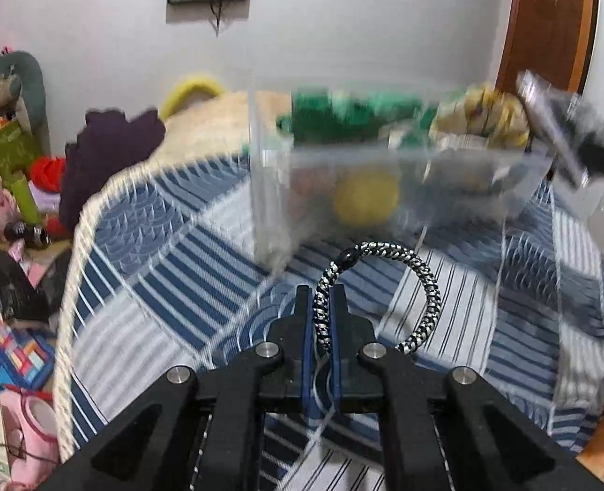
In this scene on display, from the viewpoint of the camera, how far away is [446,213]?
19.8 centimetres

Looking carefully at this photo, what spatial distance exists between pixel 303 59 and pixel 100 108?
1.12 metres

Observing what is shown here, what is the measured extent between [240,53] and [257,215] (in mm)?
1415

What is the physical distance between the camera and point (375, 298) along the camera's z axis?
17.3cm

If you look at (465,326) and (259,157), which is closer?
(259,157)

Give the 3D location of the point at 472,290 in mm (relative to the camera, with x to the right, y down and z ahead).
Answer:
(119, 34, 176)

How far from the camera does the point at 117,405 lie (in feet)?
0.39

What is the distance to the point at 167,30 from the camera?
97.6cm

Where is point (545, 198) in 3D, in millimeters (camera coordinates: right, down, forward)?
(281, -48, 243)

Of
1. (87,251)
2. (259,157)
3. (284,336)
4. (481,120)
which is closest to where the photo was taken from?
(284,336)

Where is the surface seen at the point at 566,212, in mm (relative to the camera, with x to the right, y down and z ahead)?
(308, -30, 228)

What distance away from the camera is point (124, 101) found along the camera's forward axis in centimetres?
113.5

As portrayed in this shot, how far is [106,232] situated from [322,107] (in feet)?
0.60

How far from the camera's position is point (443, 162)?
152mm

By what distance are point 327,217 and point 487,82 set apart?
2.42 meters

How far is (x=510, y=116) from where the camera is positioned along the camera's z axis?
0.516ft

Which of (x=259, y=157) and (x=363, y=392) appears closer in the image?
(x=363, y=392)

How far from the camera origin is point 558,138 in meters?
0.10

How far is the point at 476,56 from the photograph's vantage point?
1483 millimetres

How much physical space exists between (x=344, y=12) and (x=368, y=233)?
1550 millimetres

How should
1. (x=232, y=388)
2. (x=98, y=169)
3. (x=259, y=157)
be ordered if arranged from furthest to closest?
(x=98, y=169), (x=259, y=157), (x=232, y=388)

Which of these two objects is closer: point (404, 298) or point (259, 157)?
point (259, 157)

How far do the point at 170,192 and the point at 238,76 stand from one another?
1.34m
